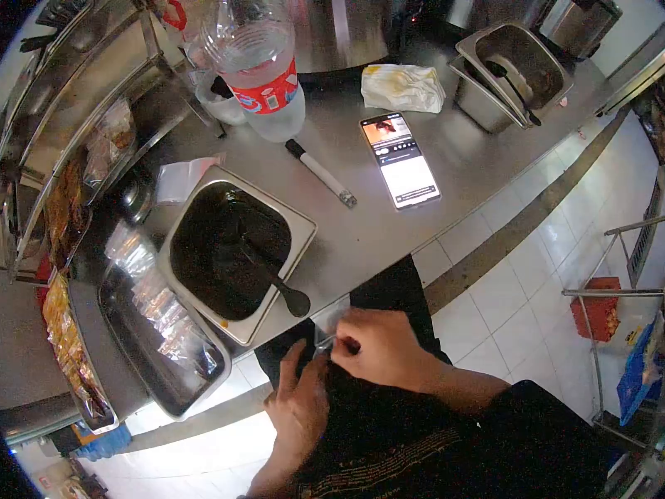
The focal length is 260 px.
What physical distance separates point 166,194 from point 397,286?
1.634 feet

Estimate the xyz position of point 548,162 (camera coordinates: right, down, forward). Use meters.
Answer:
(1.489, -0.607, 1.233)

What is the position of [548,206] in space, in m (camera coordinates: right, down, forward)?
(1.401, -0.283, 1.217)

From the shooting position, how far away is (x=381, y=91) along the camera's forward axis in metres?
0.364

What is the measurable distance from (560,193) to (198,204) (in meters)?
2.012

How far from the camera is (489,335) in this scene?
1.118 metres

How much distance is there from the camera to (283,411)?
27.5cm

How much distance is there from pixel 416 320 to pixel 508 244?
104.1 cm

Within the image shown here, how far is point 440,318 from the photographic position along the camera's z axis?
1.108 meters

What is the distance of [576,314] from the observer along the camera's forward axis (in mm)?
1095

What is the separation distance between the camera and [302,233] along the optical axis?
27.0 cm

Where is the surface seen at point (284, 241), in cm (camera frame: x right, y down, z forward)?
(-5.2, -0.8, 27.2)

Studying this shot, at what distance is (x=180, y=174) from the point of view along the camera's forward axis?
386 millimetres

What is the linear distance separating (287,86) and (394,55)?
281 mm

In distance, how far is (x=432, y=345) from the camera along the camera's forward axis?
49.0cm

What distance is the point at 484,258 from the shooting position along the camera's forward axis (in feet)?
3.845

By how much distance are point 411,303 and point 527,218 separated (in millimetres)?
1222
